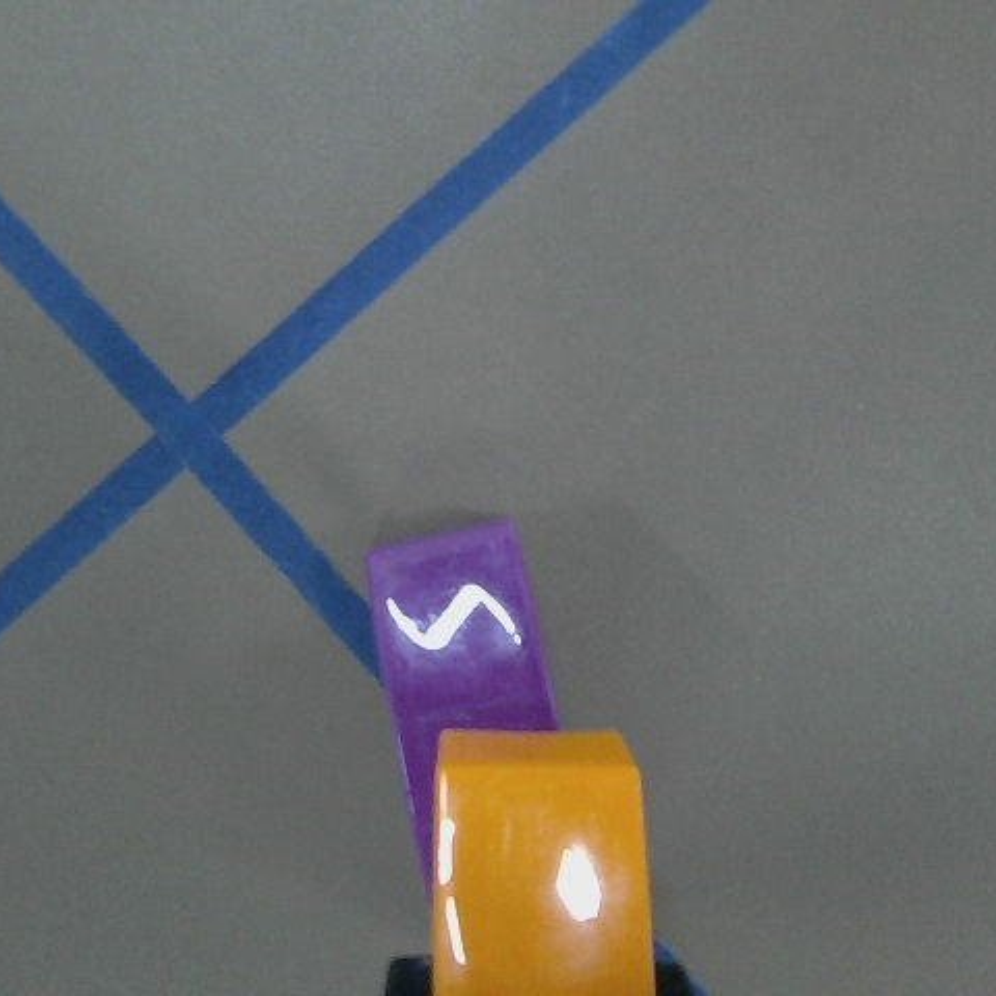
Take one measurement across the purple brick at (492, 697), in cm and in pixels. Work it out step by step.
Physical size: about 2.9 cm
Endpoints: (393, 717), (548, 686)
Size in pixels = sqrt((548 - 393)^2 + (717 - 686)^2) = 158 px
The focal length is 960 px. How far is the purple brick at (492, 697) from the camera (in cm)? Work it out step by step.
Distance from the camera = focal length * physical size / size in pixels = 960 * 2.9 / 158 = 17.6 cm
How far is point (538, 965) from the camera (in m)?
0.135
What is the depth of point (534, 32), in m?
0.205
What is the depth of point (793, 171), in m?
0.206
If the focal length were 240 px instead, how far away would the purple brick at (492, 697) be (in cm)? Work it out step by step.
Distance from the camera = focal length * physical size / size in pixels = 240 * 2.9 / 158 = 4.4 cm
